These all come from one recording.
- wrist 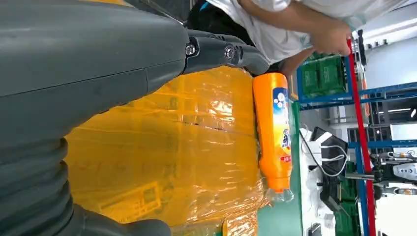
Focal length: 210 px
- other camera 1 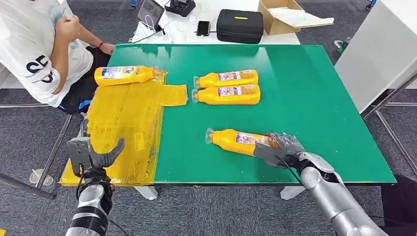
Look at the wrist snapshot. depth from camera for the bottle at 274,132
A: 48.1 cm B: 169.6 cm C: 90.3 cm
A
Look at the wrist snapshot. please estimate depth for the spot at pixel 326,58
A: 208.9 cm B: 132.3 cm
A
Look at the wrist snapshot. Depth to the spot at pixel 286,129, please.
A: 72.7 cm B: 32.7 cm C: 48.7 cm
C
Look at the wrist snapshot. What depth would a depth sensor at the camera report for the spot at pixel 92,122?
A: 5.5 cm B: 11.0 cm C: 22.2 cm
C
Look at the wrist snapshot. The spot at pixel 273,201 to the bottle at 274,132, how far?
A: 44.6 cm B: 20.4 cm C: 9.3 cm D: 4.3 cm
B
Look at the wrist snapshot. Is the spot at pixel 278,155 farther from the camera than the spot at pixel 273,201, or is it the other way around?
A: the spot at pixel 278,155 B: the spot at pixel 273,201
B
